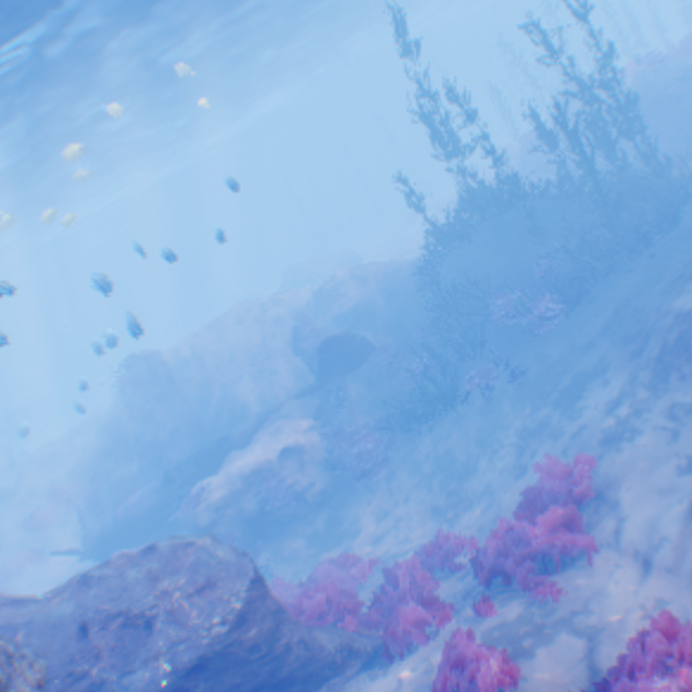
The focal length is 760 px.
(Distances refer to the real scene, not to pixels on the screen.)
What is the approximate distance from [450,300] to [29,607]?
47.1 ft

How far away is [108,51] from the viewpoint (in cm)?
2510

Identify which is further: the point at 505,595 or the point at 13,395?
the point at 13,395

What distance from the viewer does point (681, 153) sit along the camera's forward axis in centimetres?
2362

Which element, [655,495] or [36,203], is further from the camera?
[36,203]

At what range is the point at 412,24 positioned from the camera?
224 ft

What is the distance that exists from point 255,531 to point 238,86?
3308cm

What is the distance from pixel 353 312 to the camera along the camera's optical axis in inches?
1012

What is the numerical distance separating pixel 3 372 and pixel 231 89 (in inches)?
1334

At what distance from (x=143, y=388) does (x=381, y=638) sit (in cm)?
1812

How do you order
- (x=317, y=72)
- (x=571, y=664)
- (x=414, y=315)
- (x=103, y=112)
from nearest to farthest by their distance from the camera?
1. (x=571, y=664)
2. (x=414, y=315)
3. (x=103, y=112)
4. (x=317, y=72)

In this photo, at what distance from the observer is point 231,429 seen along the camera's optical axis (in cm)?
2366

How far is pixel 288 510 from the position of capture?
66.7 ft

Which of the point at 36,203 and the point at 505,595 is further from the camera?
the point at 36,203

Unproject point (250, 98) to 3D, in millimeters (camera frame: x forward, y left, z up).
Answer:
(54565, 6479, 17755)

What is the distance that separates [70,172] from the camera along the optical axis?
42.4m

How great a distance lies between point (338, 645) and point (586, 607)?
3991 mm

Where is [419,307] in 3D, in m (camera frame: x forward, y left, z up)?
(23.93, -2.45, 1.25)

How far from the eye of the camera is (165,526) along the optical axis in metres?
24.7

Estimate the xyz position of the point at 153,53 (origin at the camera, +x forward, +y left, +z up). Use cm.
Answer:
(2838, 687, 1078)

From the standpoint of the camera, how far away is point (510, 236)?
21.6 m

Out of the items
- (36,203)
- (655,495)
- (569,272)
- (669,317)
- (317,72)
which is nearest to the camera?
(655,495)

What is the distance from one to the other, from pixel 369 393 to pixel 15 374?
51.0 metres
